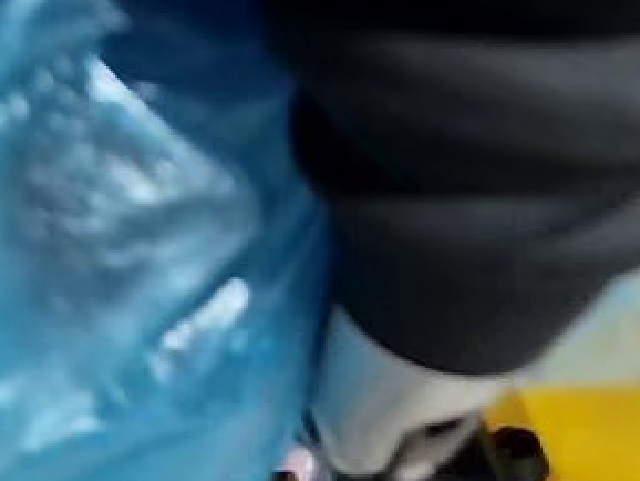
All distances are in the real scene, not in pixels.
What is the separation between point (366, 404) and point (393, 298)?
0.018 meters

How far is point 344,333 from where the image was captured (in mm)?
76

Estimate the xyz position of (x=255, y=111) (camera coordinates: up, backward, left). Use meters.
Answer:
(0.015, -0.079, 0.008)

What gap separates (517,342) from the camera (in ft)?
0.248

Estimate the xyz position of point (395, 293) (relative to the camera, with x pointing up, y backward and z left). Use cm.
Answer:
(-0.5, -7.0, -0.8)

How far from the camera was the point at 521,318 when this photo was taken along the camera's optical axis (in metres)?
0.073

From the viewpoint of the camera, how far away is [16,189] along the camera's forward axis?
0.071 m

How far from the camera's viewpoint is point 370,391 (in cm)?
8.1

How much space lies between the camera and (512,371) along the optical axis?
8.0 cm

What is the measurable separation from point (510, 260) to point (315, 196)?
2.0 cm

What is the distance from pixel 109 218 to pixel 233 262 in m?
0.015

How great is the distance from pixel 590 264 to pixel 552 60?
0.063 ft

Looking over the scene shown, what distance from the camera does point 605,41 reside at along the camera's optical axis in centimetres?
6.8

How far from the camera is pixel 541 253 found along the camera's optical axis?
0.070 metres

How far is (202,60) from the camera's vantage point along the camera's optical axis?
0.078 metres

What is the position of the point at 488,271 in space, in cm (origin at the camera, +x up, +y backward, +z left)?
(-0.3, -6.9, -1.6)
